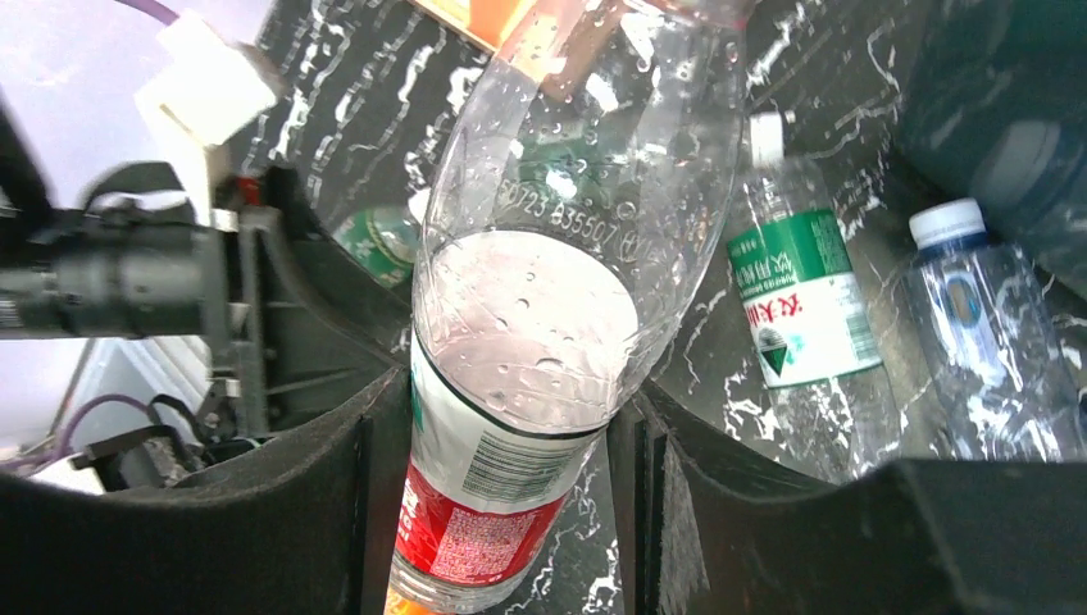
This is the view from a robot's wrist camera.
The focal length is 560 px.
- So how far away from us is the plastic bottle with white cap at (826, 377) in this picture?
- About 11.5 in.
